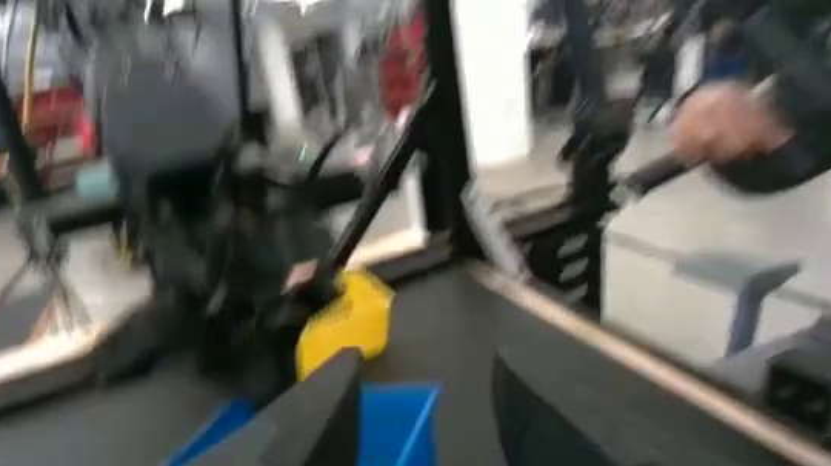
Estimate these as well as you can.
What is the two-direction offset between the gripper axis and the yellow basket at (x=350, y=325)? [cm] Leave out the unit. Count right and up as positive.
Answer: -4.4, -15.3
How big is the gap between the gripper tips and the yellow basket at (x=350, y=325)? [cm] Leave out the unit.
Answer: 38.1
